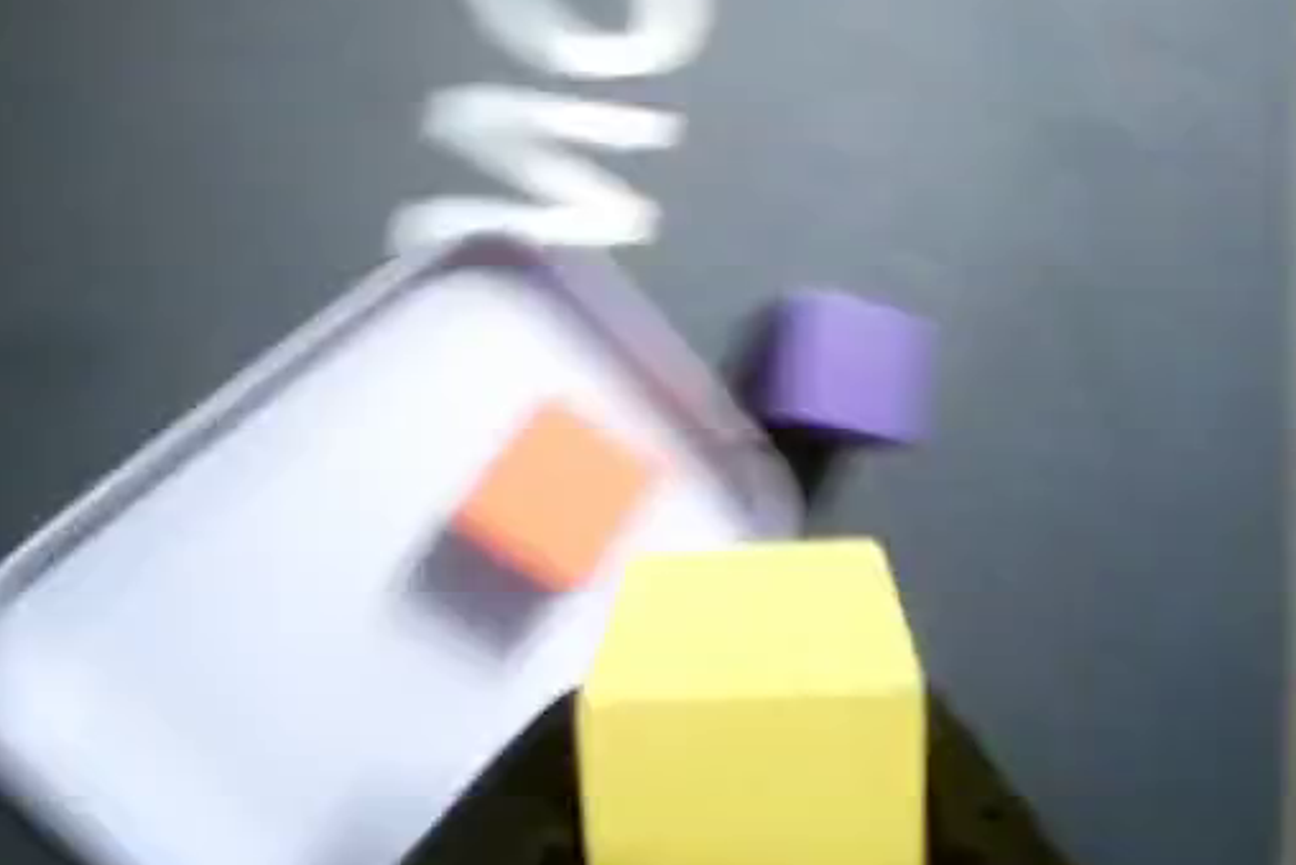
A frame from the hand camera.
Query: With fingers that open to 1 cm, is the orange block at (567,486) narrow enough for the gripper to close around it?
Result: No
Query: hey, quick one: which side does the purple block at (845,371) need to scoot toward to be centred horizontally in the picture?
Result: left
Query: relative to the purple block at (845,371), is the orange block at (567,486) left or right in the picture?
Result: left
